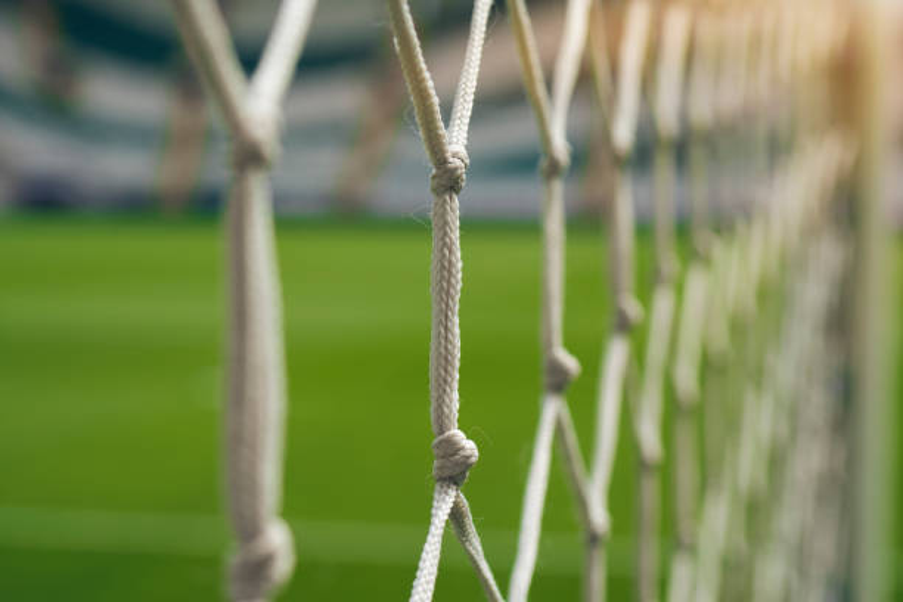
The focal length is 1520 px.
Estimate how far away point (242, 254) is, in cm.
31.3
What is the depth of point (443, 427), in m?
0.36
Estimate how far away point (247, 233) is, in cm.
31.4
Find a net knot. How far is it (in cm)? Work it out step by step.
Location: (453, 456)
Edges: (450, 480), (458, 430)
Apparent size = √((458 − 450)² + (480 − 430)²) = 51 px
Actual size ≈ 1.2 cm
Depth = focal length × actual size ÷ apparent size = 1520 × 1.2 ÷ 51 = 35.8 cm
